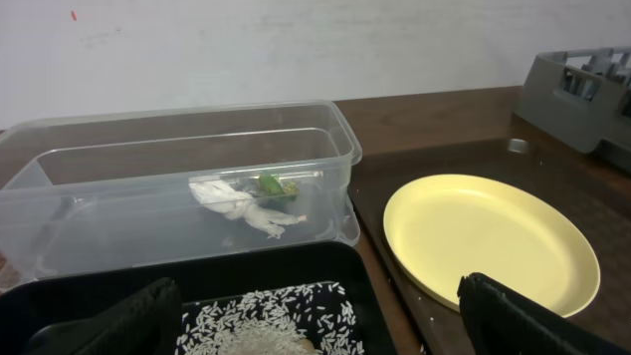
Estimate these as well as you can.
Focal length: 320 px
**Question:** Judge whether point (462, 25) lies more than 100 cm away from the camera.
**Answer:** No.

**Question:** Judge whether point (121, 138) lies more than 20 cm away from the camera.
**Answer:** Yes.

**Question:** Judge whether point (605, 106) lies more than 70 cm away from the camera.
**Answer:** No.

